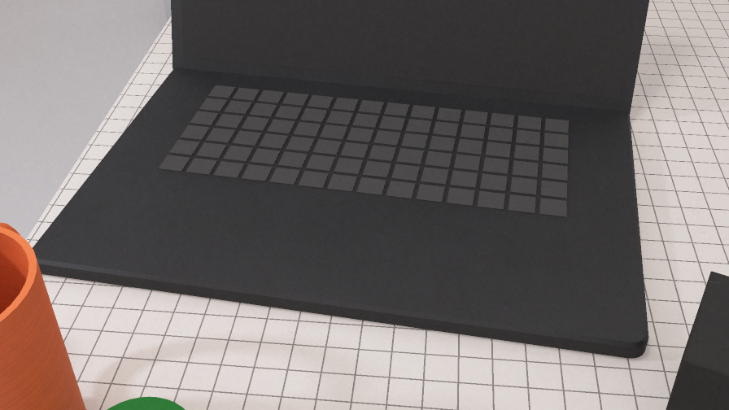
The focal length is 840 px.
how far is the laptop at pixel x=384, y=168 from the spot at x=204, y=25 in real life
Give it in centimetres. A rough figure will do. Don't use digits.
twenty centimetres
How far is the spot at x=615, y=342 from the spot at x=416, y=255? Give it in centimetres. A rough figure will do. Don't use digits.
twelve centimetres
Tell me which of the spot at x=204, y=25 and the laptop at pixel x=384, y=168 is more distant from the lens.
the spot at x=204, y=25
How far apart, point to point, are the spot at x=190, y=338 and the spot at x=528, y=385? Give it in centimetres. A rough figure will do. Don't use digits.
eighteen centimetres
What is the distance between the camera and the spot at x=615, y=342? Give it in centimetres. A rough figure will do. Don't use digits.
forty-three centimetres
Depth estimate for the spot at x=63, y=37, please. Give it in centimetres. A rough figure will do. Don't use digits.
two hundred twelve centimetres
